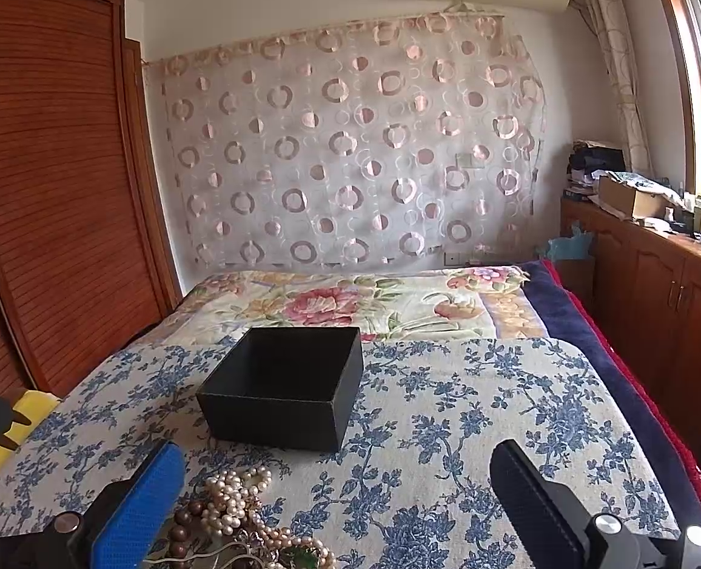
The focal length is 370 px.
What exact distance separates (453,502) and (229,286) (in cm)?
137.7

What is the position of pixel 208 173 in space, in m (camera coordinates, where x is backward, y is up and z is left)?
(-2.161, 0.724, 0.871)

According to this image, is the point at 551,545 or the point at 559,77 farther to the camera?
the point at 559,77

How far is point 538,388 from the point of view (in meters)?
0.344

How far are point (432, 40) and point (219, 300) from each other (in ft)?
5.909

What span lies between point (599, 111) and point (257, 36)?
2.093m

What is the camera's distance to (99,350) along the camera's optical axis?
3.334ft

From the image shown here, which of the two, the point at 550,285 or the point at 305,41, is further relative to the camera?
the point at 305,41

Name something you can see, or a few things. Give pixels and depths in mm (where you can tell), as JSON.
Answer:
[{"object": "flowered cloth", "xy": [459, 464], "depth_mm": 267}, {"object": "cluttered wooden cabinet", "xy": [671, 270]}, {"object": "open black box", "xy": [285, 385], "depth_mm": 398}]

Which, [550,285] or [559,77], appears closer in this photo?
[550,285]

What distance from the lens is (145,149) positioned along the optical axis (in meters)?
2.004

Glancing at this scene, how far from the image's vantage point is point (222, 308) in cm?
132.3

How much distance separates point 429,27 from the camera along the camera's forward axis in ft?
5.717

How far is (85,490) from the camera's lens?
0.249 meters

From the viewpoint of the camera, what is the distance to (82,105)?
0.921 metres

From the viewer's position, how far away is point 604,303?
5.102 ft

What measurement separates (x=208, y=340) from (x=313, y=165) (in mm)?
1356

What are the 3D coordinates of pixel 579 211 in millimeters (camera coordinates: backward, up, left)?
(-1783, 451, -1270)
